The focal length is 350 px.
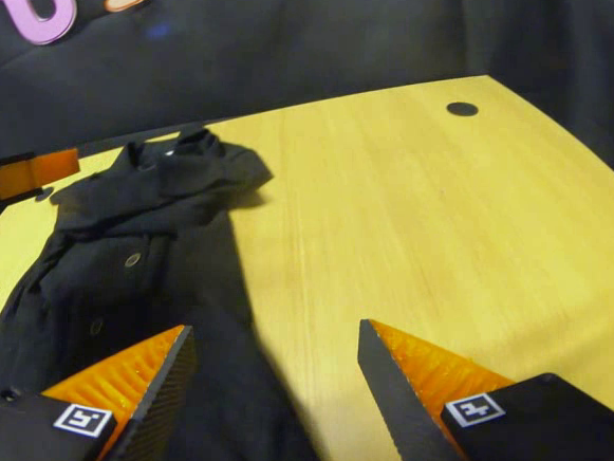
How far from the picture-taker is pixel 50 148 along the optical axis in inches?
32.56

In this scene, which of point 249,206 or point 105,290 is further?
point 249,206

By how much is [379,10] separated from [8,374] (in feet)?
2.906

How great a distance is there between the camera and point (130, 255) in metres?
0.357

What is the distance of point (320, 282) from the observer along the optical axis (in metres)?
0.304

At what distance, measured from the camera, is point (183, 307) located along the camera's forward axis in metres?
0.294

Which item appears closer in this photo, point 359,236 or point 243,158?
point 359,236

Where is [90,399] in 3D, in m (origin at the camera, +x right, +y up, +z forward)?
(-0.064, -0.061, 0.079)

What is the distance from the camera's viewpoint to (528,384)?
7.9 cm

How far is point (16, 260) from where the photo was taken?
40.0cm

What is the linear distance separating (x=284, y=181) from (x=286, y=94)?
0.389 meters

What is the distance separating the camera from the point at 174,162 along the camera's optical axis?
392 mm

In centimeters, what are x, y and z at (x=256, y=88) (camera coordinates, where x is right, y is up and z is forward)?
(-10.5, 35.8, 70.9)

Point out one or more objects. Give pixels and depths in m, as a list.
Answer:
- yellow table (461, 242): 0.306 m
- garment (144, 274): 0.329 m

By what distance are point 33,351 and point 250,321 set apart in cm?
25.0

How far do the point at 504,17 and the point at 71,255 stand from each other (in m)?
0.930

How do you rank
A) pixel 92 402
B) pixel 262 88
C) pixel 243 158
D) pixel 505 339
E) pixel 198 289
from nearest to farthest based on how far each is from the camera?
pixel 92 402
pixel 505 339
pixel 198 289
pixel 243 158
pixel 262 88

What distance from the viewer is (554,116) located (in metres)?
0.681
